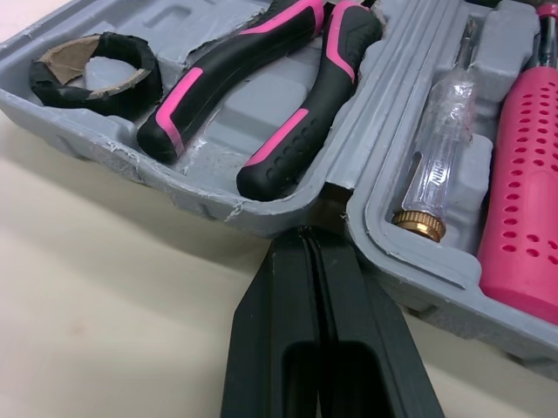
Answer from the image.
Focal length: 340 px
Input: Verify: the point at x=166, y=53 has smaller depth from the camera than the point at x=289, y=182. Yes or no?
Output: No
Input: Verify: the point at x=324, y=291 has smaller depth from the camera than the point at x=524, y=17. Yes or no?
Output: Yes
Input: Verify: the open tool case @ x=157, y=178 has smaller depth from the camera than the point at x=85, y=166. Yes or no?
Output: Yes
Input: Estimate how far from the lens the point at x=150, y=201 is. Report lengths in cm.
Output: 10.7 centimetres
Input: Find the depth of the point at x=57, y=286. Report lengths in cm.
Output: 9.2 centimetres
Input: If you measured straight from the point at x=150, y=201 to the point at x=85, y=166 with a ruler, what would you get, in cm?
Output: 2.8 centimetres
